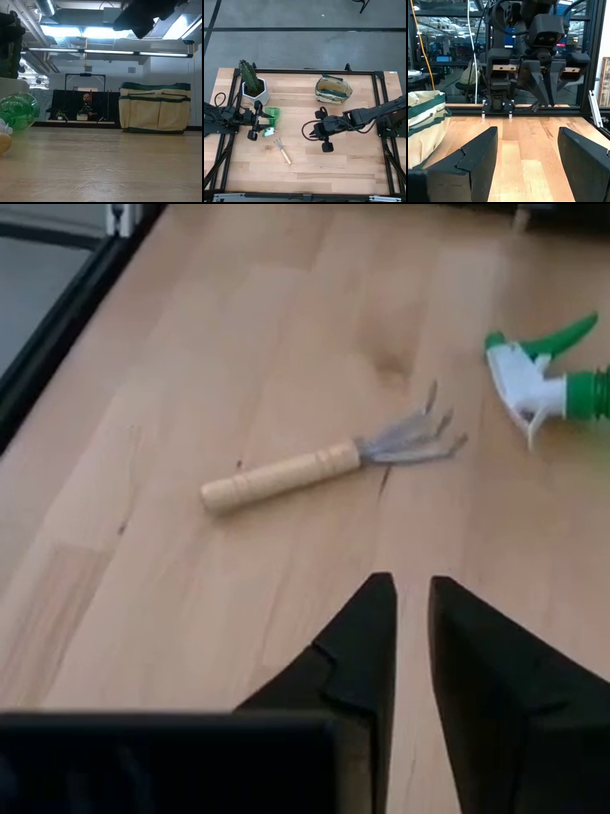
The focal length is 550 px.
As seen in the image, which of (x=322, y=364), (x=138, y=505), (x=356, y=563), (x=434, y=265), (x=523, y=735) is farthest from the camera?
(x=434, y=265)

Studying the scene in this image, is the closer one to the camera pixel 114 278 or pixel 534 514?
pixel 534 514

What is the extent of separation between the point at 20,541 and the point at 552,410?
1.035 ft

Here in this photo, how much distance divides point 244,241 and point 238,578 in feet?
0.946

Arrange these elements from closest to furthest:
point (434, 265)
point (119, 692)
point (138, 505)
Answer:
1. point (119, 692)
2. point (138, 505)
3. point (434, 265)

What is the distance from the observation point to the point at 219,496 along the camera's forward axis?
1.014 ft

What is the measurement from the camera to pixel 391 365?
0.369m

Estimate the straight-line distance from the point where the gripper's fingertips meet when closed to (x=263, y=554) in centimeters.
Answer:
20.2

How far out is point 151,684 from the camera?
0.899 feet

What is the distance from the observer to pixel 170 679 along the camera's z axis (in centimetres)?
27.5

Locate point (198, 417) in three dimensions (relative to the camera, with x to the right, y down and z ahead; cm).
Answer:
(-6.5, -5.7, 35.5)

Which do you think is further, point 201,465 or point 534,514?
point 201,465

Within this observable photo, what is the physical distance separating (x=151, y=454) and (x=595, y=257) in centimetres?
37.1

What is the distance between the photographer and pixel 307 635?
0.280 metres

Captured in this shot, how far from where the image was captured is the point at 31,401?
1.233 feet

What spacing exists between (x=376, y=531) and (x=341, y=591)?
4.0 cm

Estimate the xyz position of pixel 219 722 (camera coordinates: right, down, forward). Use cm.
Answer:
(-0.5, 1.4, 3.6)

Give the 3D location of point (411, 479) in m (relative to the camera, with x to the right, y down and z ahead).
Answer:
(0.063, -0.018, 0.323)

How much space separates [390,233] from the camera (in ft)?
1.447

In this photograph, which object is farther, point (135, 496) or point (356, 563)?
point (135, 496)

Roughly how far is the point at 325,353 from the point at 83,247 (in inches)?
8.80

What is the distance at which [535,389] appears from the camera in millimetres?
326

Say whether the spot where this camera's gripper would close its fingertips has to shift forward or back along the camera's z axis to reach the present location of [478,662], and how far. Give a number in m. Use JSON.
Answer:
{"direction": "back", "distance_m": 0.035}

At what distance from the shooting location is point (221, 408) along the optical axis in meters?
0.358

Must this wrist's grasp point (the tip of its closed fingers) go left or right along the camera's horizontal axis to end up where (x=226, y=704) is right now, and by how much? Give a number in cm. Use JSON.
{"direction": "left", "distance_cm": 5.9}

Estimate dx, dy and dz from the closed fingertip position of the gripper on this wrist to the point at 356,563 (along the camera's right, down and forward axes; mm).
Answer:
(6, 12, 191)

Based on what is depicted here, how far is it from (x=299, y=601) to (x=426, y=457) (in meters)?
0.116
